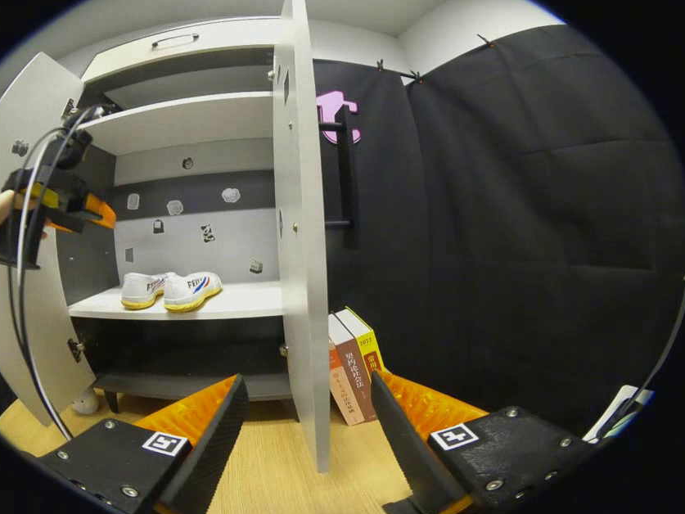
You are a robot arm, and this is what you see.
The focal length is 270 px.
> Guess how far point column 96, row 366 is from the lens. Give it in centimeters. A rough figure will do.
~35 cm
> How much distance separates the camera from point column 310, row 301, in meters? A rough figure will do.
~0.18 m
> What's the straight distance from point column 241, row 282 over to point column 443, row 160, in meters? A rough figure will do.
~0.95 m
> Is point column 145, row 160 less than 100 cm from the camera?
yes
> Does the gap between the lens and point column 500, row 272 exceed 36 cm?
yes
